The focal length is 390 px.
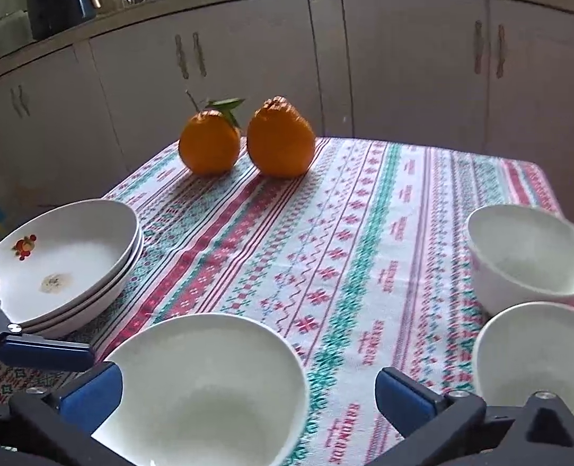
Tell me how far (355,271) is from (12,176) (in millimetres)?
1914

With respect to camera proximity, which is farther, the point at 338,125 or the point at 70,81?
the point at 70,81

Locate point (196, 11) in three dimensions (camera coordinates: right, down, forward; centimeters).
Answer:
(-24.4, -65.1, 100.0)

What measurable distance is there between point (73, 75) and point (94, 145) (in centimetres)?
29.5

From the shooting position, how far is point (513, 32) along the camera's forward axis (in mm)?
801

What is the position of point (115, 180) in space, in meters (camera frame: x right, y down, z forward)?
(-0.668, -0.220, 1.446)

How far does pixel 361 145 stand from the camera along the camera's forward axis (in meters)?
0.535

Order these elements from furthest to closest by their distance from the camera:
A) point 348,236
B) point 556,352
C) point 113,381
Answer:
point 348,236
point 556,352
point 113,381

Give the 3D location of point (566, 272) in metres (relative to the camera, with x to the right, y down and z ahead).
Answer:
(0.217, 0.023, 0.248)

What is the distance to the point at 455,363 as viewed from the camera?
0.231 m

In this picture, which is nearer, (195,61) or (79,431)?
(79,431)

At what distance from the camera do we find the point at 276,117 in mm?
428

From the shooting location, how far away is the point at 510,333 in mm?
192

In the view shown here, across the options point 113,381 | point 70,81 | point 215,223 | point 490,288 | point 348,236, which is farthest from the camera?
point 70,81

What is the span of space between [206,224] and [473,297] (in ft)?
0.866

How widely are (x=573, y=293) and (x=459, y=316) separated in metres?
0.091

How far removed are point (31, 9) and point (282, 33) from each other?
98.0 cm

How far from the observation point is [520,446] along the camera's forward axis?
5.6 cm

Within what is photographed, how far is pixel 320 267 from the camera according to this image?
327mm

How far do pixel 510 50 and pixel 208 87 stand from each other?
2.866 feet

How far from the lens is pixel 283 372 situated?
184 mm

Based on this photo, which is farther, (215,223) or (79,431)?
(215,223)

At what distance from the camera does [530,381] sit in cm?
19.3
